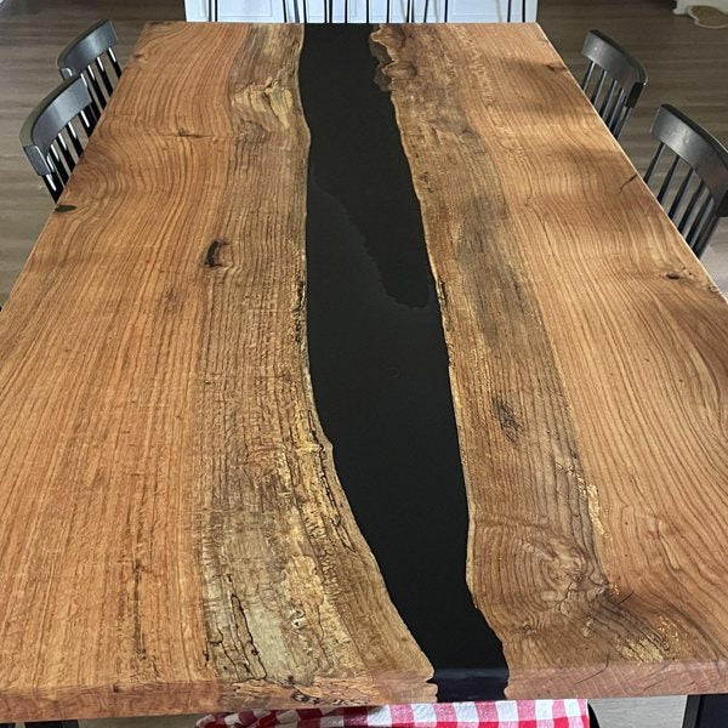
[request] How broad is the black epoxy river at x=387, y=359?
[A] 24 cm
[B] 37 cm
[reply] [A] 24 cm
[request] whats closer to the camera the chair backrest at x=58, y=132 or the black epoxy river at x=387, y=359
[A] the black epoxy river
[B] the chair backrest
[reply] [A] the black epoxy river
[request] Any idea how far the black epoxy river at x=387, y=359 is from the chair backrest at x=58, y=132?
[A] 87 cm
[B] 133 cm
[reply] [B] 133 cm
